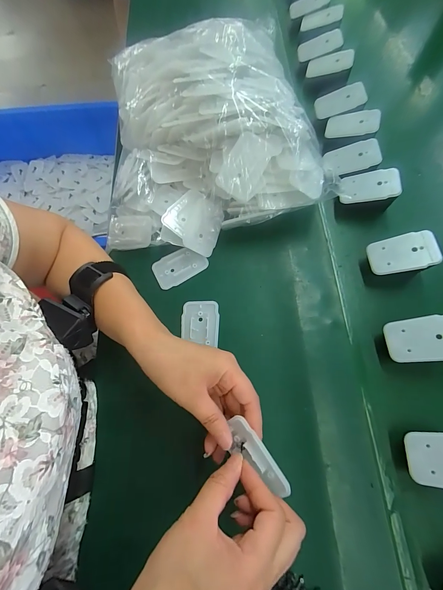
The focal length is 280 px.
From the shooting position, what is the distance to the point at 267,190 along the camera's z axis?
1.083ft

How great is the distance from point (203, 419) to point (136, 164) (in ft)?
1.052

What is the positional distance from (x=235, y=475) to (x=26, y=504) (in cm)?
14.0

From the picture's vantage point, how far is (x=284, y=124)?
308 mm

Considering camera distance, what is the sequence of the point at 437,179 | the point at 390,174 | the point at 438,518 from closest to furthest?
the point at 438,518
the point at 390,174
the point at 437,179

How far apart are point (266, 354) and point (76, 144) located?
757mm

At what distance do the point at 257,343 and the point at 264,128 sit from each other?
0.243 meters

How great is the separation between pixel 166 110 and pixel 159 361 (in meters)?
0.306

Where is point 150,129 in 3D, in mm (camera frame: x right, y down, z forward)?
(-93, -216, 361)

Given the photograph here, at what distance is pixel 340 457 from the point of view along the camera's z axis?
0.274 m

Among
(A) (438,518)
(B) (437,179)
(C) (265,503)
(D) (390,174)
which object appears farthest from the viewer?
(B) (437,179)

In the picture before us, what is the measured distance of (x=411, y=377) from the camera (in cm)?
29.6

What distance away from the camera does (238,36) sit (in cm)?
33.8

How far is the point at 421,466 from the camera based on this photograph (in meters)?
0.249

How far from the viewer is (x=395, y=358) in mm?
284

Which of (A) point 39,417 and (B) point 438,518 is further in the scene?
(B) point 438,518

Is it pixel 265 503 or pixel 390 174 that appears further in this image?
pixel 390 174

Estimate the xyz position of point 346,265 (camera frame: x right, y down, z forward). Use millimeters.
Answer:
(157, -37, 349)

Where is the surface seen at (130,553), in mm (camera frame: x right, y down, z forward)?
(-79, 225, 242)

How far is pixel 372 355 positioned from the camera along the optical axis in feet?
1.027

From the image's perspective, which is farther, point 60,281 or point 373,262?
point 373,262

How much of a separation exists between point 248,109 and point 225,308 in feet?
0.740

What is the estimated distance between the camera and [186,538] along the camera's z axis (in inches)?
7.40
